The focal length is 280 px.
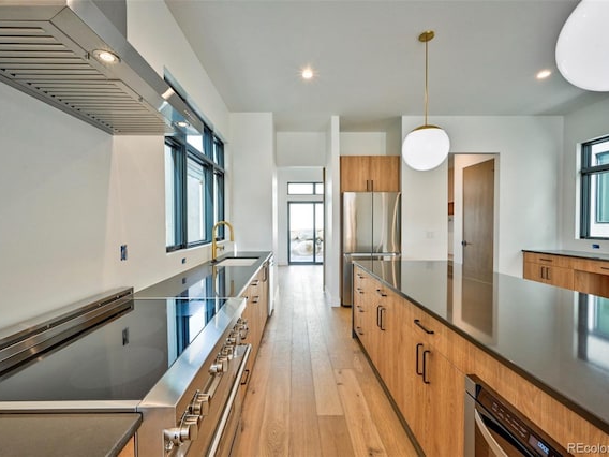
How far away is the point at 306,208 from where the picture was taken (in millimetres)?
9485

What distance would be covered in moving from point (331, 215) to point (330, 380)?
2.94m

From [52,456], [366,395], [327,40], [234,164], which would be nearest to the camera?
[52,456]

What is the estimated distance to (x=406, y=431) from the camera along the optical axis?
1.78 m

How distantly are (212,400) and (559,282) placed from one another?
5342 millimetres

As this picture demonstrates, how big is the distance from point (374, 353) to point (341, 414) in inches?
22.9

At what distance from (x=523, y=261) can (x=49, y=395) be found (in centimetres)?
604

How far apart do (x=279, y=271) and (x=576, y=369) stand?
7.45 meters

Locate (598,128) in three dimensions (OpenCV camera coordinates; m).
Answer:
(4.35, -1.49, 4.40)

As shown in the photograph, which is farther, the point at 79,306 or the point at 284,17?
the point at 284,17

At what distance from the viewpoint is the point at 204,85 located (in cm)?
318

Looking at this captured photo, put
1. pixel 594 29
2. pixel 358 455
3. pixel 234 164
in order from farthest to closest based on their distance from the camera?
pixel 234 164, pixel 358 455, pixel 594 29

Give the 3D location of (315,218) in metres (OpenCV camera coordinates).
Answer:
(0.35, -0.34, 9.55)

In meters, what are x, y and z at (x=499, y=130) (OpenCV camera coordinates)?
(3.26, -1.65, 4.93)

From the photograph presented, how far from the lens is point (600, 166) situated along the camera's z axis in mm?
4426

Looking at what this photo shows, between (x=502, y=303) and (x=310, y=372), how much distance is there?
174 centimetres

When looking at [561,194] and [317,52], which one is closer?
[317,52]

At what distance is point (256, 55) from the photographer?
116 inches

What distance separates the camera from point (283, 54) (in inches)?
116

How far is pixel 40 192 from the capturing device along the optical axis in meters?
1.08

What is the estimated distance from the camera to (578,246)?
15.5 feet

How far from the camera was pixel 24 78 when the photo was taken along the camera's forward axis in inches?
34.6

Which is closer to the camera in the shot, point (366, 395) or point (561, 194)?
point (366, 395)
